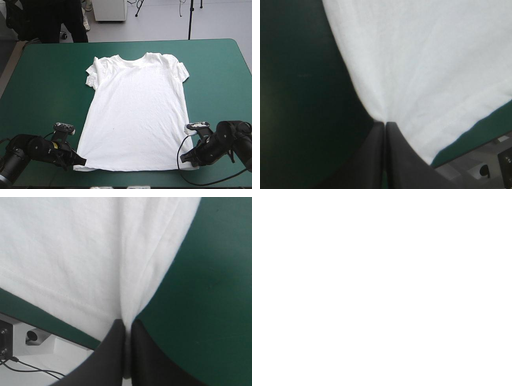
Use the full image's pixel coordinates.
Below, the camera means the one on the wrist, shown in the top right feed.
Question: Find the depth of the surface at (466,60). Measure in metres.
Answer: 0.184 m

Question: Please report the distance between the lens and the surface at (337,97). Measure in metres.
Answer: 0.159 m

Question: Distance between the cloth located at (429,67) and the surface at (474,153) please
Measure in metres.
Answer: 0.106 m

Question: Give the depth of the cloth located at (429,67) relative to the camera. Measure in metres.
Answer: 0.173 m

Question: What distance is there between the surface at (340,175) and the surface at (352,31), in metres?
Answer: 0.108 m

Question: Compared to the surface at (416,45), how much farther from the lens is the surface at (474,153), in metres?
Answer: 0.036 m

